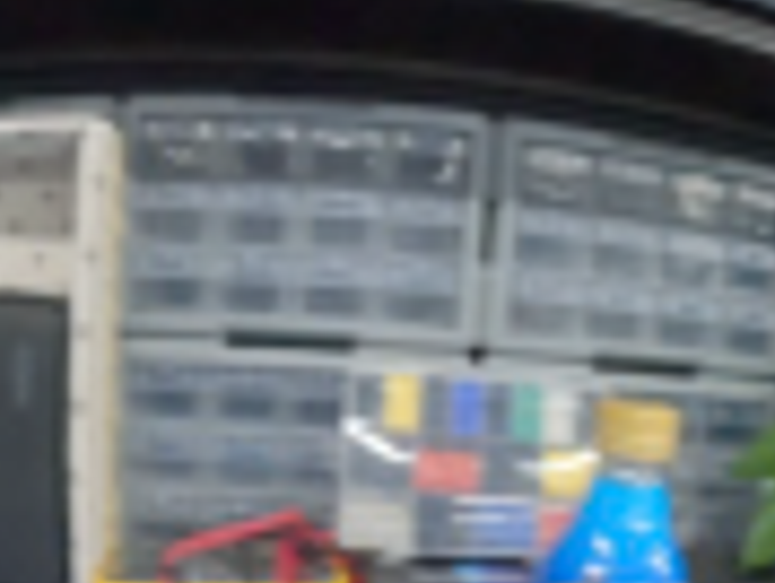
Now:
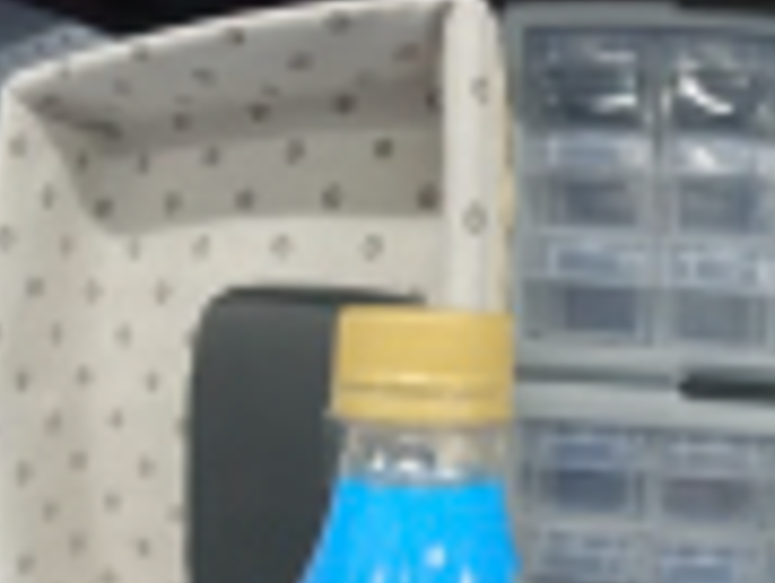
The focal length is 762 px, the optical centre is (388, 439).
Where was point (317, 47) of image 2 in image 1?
[10, 144]
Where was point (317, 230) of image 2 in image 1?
[6, 248]
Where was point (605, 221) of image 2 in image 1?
[180, 238]
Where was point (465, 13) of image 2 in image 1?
[91, 136]
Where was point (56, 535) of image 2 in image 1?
out of view
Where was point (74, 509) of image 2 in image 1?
out of view
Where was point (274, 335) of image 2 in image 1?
out of view
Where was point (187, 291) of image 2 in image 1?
out of view
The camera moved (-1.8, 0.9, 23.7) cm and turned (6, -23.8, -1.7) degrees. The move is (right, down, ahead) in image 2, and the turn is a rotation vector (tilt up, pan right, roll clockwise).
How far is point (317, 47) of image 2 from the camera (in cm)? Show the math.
In image 1: (10, 144)
Lens distortion: too large to triangulate
Depth: about 28.6 cm
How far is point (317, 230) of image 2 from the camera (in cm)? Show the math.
In image 1: (6, 248)
Lens distortion: too large to triangulate
Depth: about 35.5 cm
